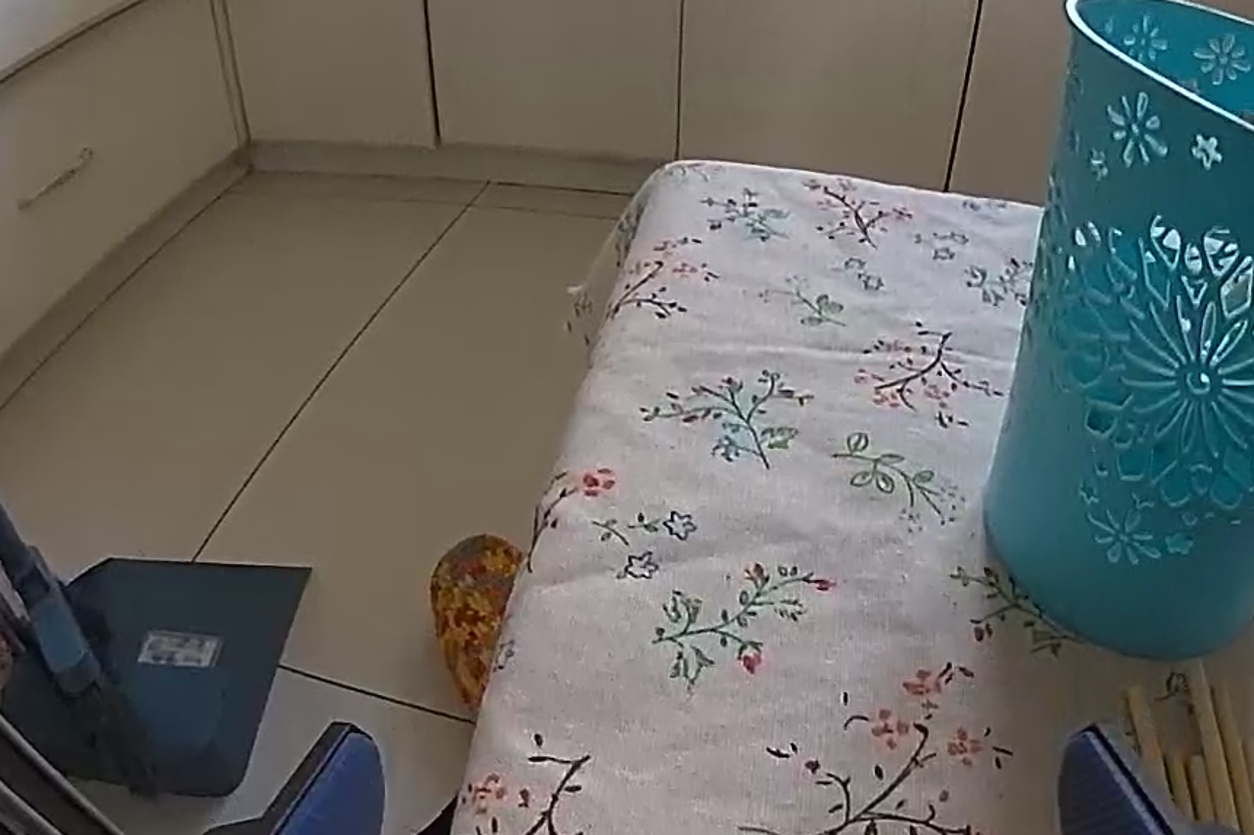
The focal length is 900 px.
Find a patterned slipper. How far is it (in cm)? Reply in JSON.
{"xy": [465, 611], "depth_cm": 63.9}
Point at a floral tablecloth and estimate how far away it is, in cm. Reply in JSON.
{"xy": [796, 560], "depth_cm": 25.8}
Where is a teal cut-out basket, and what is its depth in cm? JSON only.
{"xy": [1202, 386], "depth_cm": 17.2}
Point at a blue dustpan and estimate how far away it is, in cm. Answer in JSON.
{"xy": [168, 663], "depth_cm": 66.2}
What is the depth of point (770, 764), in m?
0.212
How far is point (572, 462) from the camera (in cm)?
27.9
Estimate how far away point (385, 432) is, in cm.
91.6
